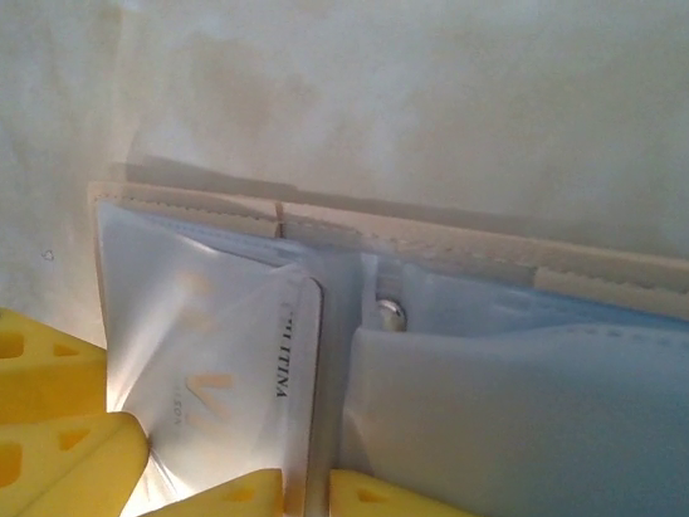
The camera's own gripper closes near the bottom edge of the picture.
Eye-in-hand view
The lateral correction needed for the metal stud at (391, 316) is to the right.
